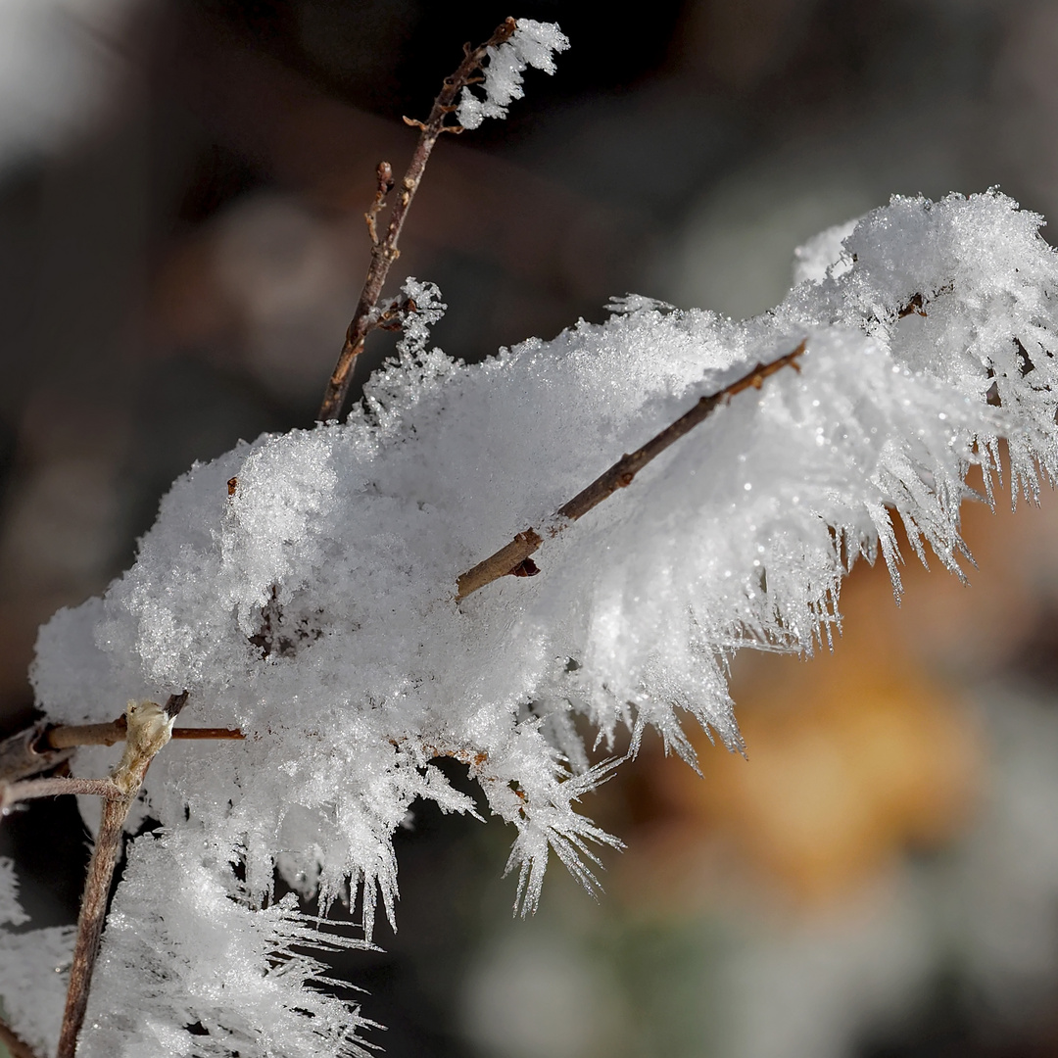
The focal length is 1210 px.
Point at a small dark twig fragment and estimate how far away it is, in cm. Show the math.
Location: (398, 216)
Opposite edges: (319, 419), (507, 20)
Size in pixels = √((507 - 319)² + (419 - 20)²) = 441 px
Actual size ≈ 5.0 cm
Distance from the camera = focal length × actual size / size in pixels = 1210 × 5.0 / 441 = 13.7 cm
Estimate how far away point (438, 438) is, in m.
0.133
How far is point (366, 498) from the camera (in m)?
0.130
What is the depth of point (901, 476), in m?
0.116
